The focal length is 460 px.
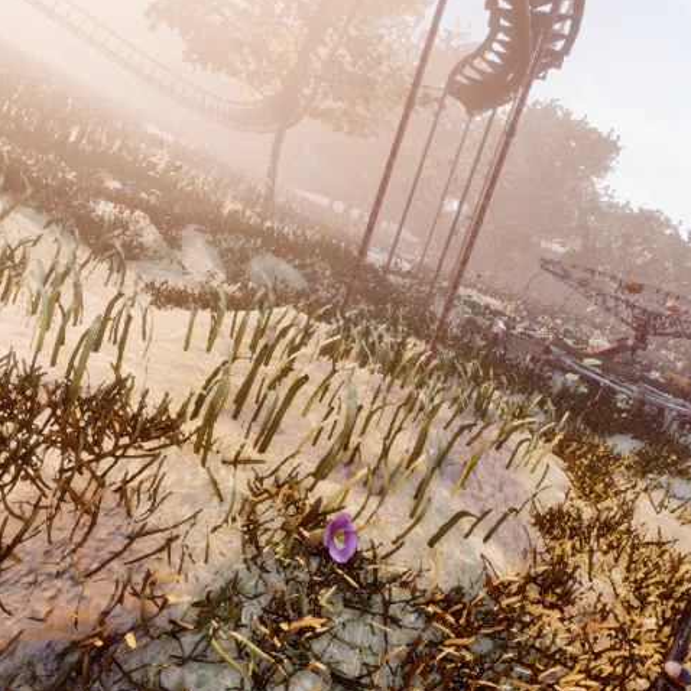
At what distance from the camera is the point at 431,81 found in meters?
68.1

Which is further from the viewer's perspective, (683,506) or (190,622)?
(683,506)

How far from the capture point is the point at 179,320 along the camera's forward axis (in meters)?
8.32

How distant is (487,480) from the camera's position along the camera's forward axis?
7.17 meters

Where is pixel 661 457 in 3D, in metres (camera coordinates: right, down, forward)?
(7.13, 2.50, 9.92)

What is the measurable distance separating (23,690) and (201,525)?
3.93 feet

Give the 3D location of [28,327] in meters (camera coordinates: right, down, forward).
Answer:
(-4.38, -0.29, 6.95)

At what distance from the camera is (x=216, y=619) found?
10.4ft

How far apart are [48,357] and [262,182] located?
50995 mm

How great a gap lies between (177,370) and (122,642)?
12.7 ft

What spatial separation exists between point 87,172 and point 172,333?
1421cm

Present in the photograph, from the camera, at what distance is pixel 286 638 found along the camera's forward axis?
315 cm

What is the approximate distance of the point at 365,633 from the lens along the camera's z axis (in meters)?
3.86

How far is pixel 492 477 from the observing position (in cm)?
735

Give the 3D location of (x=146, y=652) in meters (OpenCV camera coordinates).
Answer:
(-1.10, 1.72, 2.86)

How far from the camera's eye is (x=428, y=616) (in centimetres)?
429

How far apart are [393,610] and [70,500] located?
2726 mm

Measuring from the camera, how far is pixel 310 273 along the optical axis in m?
18.2

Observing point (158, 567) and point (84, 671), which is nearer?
point (84, 671)

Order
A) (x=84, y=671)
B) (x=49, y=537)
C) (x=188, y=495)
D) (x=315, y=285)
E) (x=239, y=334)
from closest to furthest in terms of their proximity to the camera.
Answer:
(x=84, y=671)
(x=49, y=537)
(x=188, y=495)
(x=239, y=334)
(x=315, y=285)

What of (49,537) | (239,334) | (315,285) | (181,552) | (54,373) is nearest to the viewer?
(49,537)

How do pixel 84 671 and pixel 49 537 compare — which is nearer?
pixel 84 671

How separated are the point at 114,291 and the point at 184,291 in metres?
1.70
